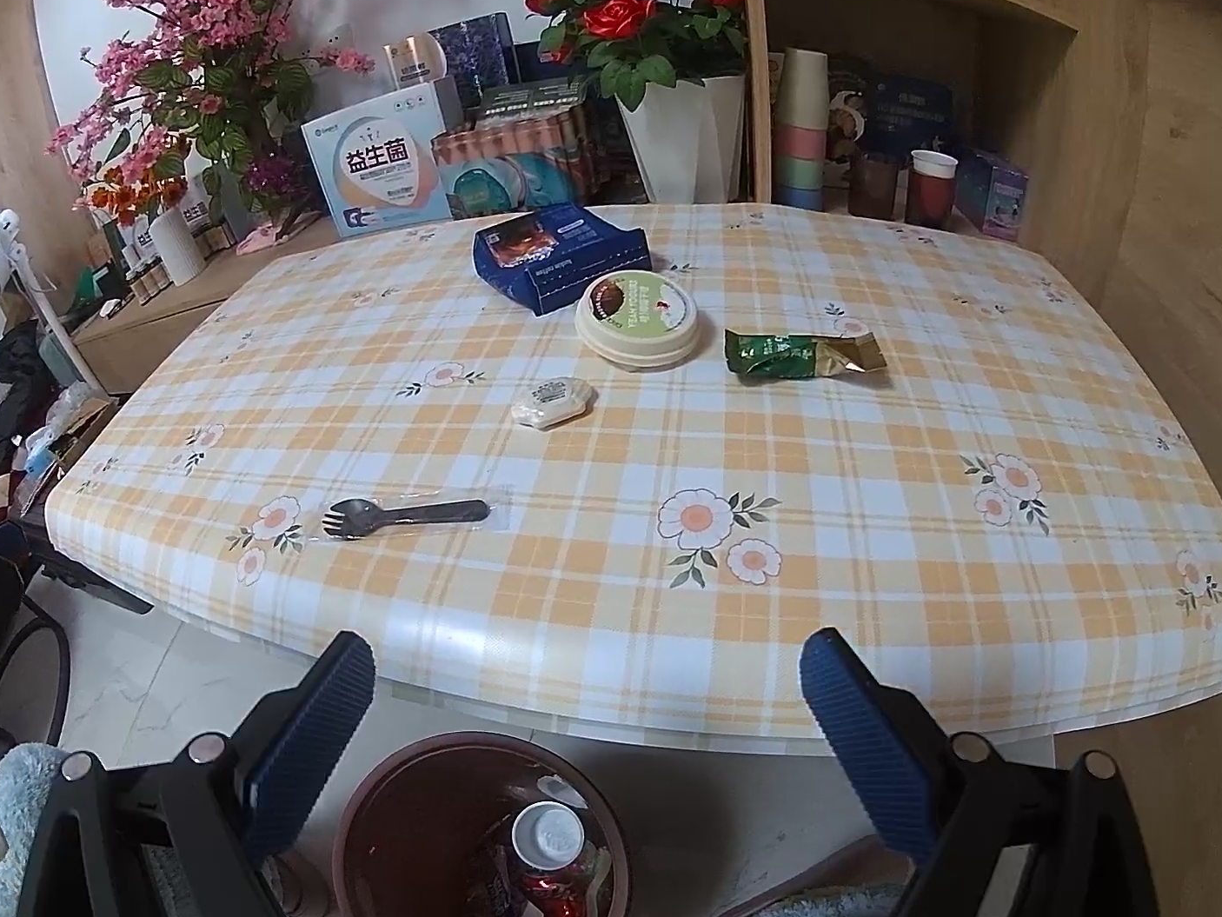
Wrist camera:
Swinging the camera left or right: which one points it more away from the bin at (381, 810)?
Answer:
Right
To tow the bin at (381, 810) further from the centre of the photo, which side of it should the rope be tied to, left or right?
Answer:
Left
